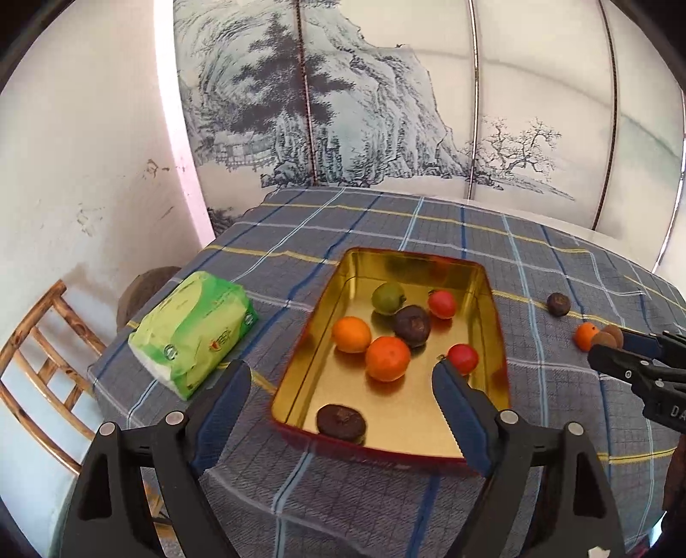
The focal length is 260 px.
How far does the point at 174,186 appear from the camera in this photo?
0.840m

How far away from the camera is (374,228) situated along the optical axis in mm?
481

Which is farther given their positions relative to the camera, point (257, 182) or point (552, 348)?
point (257, 182)

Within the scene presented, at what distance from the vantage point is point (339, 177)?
78.0 centimetres

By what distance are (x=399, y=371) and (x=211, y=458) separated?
7.19 inches

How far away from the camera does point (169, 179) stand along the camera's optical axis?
0.809 metres

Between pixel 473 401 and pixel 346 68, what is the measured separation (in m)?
0.812

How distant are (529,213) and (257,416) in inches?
29.42

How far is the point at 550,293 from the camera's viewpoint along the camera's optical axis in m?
0.310

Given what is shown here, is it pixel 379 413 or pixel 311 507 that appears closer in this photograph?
pixel 311 507

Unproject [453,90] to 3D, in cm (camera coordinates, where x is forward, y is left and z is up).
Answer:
(52.8, -31.2, 55.7)

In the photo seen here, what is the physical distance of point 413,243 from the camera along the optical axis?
1.419 ft

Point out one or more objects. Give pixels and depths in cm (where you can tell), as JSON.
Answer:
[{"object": "ink mountain landscape", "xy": [343, 107], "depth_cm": 62.9}, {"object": "red outer wall", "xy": [386, 459], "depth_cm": 14.7}, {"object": "bamboo chair", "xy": [39, 356]}, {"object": "white plaster wall", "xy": [86, 150]}]

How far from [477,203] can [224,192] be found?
34.14 inches

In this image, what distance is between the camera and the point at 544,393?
0.645ft

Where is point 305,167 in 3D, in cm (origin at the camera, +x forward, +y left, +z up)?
(77.8, 11.7, 39.8)

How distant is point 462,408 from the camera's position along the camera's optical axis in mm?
78
